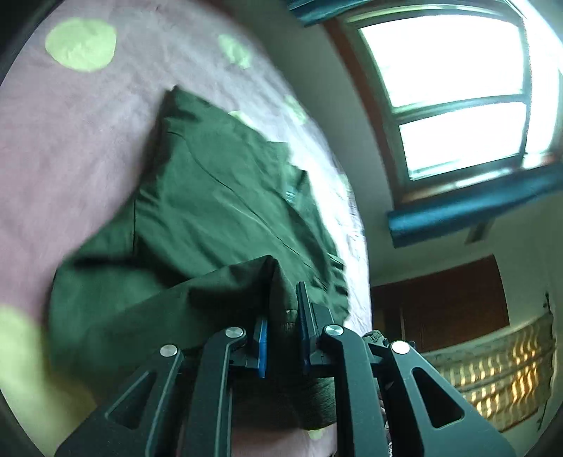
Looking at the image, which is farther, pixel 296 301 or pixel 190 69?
pixel 190 69

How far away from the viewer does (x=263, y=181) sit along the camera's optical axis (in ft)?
0.95

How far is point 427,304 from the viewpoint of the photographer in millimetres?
1828

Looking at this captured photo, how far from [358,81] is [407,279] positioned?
2202mm

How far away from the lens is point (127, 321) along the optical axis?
97 mm

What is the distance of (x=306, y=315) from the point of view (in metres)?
0.09

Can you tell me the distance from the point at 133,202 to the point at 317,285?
0.31 m

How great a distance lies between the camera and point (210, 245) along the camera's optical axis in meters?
0.16

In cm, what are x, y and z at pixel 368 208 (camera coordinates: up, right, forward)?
(17.1, 53.9, 127.8)

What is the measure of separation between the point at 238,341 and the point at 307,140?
1.944 ft

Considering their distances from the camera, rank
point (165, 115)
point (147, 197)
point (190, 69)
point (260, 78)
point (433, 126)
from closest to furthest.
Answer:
point (147, 197) → point (165, 115) → point (190, 69) → point (260, 78) → point (433, 126)

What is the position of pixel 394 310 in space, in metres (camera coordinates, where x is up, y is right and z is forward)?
(-0.809, 1.210, 2.026)

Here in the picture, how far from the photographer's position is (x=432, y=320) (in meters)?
1.70

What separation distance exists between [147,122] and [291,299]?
0.642 ft

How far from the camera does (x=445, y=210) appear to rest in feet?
3.43

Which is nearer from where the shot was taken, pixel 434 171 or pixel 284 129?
pixel 284 129

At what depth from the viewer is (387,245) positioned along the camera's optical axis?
5.512ft
